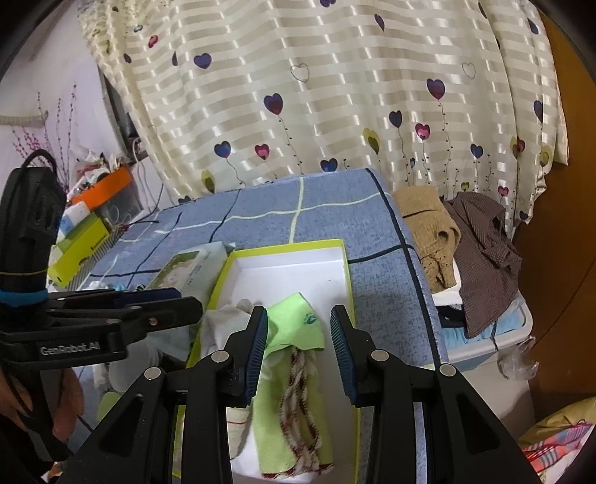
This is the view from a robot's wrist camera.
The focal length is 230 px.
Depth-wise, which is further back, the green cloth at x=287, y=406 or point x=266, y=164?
point x=266, y=164

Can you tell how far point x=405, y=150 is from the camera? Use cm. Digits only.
53.4

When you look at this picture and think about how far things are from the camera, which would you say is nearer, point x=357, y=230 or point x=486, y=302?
point x=357, y=230

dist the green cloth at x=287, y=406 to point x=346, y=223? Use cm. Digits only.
28.7

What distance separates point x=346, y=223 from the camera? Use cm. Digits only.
36.0

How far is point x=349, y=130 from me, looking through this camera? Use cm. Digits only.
54.2

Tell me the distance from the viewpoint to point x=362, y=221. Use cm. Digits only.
34.8

